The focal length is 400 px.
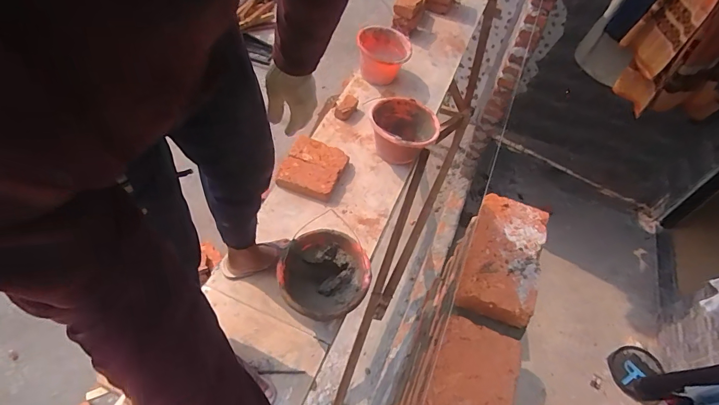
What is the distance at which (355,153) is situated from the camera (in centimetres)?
150.4

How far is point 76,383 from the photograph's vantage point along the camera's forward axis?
80.35 inches

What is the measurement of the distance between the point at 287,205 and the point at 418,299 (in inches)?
46.19

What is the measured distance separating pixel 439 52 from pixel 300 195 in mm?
1096

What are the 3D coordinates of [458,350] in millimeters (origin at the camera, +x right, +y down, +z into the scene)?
(125, 187, 504)

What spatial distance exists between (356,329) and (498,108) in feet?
4.99

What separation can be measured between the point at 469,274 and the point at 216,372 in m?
0.36

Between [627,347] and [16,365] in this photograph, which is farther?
[627,347]

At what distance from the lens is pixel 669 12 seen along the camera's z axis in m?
1.81

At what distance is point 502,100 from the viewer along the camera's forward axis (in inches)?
85.29

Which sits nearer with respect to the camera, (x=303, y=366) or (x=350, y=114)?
(x=303, y=366)

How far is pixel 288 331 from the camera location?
3.592ft

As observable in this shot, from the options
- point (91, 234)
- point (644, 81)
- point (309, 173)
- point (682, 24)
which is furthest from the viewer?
point (644, 81)

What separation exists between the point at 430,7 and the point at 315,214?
1.44 m

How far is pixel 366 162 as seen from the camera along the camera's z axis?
58.65 inches

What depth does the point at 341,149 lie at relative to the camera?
4.949 feet

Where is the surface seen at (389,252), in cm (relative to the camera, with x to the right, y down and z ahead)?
(11.9, 19.7, 157.5)

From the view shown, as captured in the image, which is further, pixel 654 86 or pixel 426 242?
pixel 426 242

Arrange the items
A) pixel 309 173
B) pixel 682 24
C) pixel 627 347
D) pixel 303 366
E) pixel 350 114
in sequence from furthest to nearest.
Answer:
pixel 627 347 > pixel 682 24 > pixel 350 114 > pixel 309 173 > pixel 303 366

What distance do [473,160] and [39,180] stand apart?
2.61 meters

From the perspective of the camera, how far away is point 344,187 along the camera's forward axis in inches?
55.56

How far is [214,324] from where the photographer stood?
0.36 m

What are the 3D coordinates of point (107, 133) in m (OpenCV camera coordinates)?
(-0.153, -0.042, 0.241)
